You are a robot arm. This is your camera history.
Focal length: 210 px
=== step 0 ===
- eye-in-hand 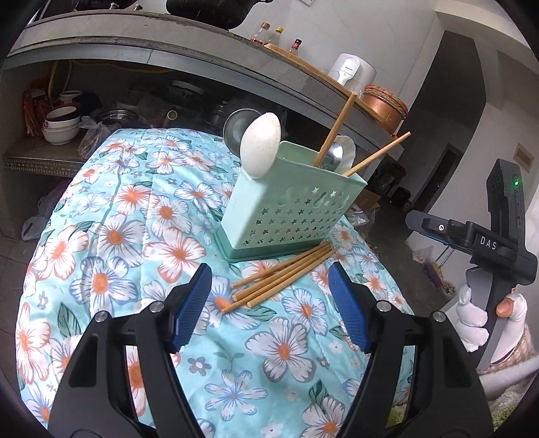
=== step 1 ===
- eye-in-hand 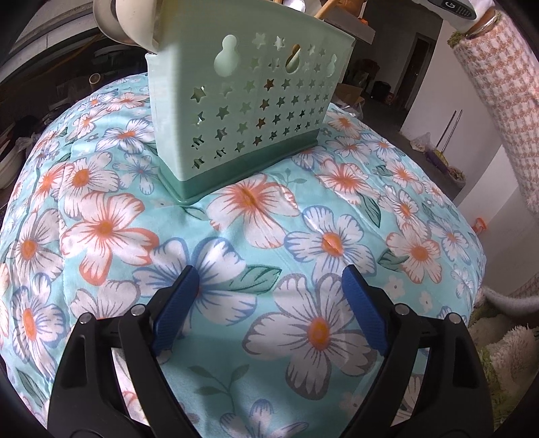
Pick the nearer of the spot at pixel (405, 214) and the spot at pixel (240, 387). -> the spot at pixel (240, 387)
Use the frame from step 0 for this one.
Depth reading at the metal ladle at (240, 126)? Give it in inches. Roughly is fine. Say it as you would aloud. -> seven inches
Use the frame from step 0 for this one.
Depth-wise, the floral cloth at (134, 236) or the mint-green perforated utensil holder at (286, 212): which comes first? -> the floral cloth
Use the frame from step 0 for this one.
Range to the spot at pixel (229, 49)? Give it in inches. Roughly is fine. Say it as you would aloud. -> thirteen inches
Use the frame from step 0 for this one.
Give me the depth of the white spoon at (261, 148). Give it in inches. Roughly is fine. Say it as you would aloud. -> six inches
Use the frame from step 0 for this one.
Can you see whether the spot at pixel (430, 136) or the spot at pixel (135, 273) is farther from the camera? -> the spot at pixel (430, 136)
